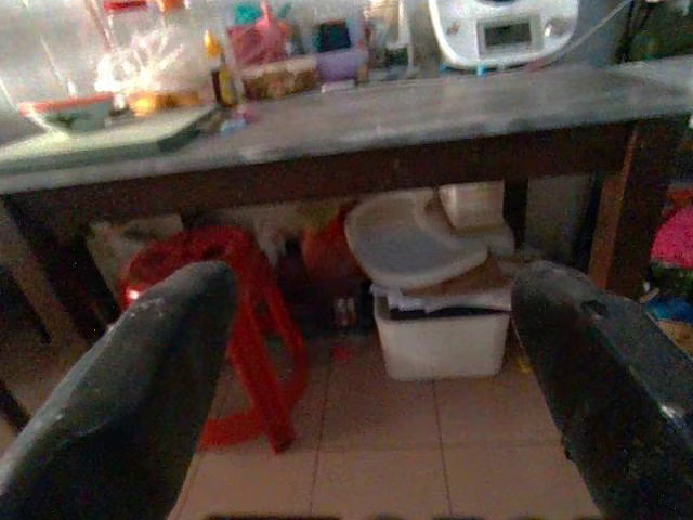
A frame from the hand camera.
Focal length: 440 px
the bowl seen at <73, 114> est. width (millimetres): 52
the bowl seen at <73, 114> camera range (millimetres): 705
